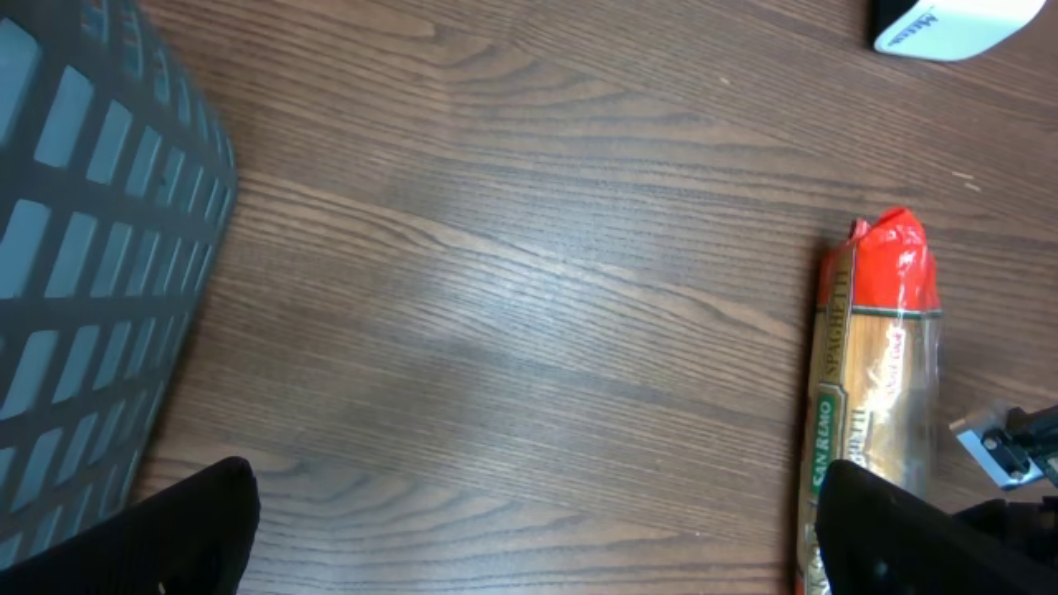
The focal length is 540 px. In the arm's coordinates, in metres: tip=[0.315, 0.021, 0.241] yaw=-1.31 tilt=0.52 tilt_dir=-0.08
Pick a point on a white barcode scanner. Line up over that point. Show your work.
White barcode scanner: pixel (934, 30)
Going straight down, the gripper lands at: (455, 363)
Error right in the picture ≈ 0.324 m
Error up in the picture ≈ 0.231 m
Picture right, in the arm's axes = (cos(yaw), sin(yaw)) = (cos(-1.31), sin(-1.31)) = (0.258, -0.966)
Picture up, in the arm's axes = (-sin(yaw), cos(yaw)) = (0.966, 0.258)
Move = error right × picture right + error up × picture up = 0.324 × (0.258, -0.966) + 0.231 × (0.966, 0.258) = (0.307, -0.253) m
New position = tip + move = (0.315, 0.021) + (0.307, -0.253) = (0.622, -0.232) m
Length of the move = √(0.307² + (-0.253)²) = 0.398 m
Lined up before moving (within 0.02 m)? 0.398 ≥ 0.02, so no
